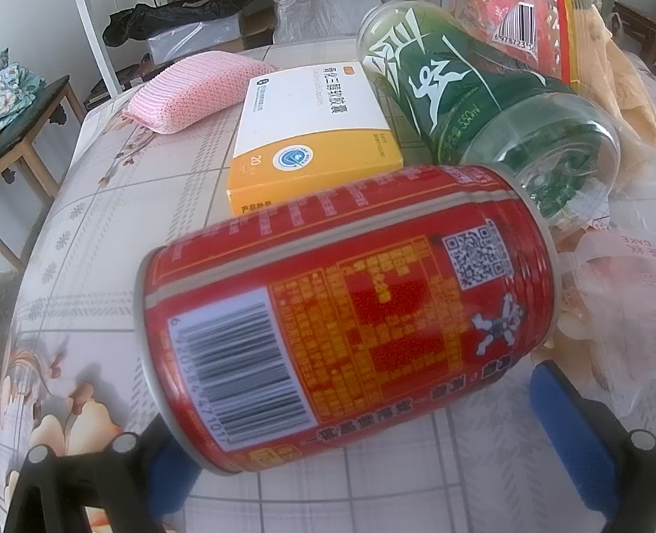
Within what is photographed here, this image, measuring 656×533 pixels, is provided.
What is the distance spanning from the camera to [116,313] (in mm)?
178

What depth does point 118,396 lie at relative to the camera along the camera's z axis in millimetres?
148

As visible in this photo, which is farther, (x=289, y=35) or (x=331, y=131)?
(x=289, y=35)

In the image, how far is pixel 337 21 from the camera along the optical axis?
1.151 meters

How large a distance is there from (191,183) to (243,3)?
39.91 inches

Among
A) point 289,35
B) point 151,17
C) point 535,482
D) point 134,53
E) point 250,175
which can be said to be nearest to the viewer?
point 535,482

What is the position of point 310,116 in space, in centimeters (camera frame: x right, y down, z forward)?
(-1.0, -7.4, 16.8)

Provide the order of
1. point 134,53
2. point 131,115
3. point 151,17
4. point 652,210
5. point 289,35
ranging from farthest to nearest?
point 134,53 > point 289,35 > point 151,17 > point 131,115 > point 652,210

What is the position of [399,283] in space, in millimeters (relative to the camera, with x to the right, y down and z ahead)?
(16, 4, 79)

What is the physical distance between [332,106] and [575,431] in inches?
6.77

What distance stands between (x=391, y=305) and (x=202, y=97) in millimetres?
227

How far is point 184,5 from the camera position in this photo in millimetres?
825

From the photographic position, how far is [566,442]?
7.6 cm

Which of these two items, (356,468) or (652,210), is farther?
(652,210)

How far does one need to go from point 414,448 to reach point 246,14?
131.9cm

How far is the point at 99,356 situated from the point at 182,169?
0.459 feet

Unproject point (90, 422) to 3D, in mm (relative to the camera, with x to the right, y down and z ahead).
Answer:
(-109, 67, 124)

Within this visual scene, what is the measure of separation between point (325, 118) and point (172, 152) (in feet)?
0.498

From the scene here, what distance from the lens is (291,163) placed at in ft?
0.478

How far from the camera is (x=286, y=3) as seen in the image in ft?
3.099

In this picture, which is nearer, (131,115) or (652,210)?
(652,210)

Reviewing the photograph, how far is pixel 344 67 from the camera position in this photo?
0.665 feet

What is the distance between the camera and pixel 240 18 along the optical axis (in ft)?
2.904
